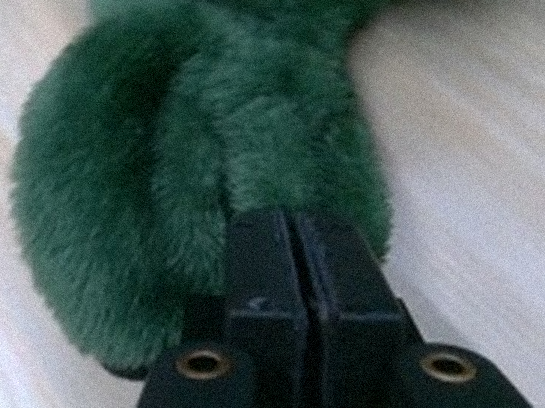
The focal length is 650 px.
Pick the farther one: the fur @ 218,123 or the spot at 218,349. It would be the fur @ 218,123.
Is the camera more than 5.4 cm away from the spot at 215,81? Yes
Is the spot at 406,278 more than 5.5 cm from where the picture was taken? Yes
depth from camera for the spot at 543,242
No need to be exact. The depth is 13 cm.
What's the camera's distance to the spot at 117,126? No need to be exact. 10 cm from the camera.
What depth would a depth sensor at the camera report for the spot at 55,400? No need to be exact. 12 cm from the camera.
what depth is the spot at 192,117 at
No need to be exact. I'd estimate 11 cm.
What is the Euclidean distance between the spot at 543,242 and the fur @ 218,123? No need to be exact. Estimated: 7 cm.
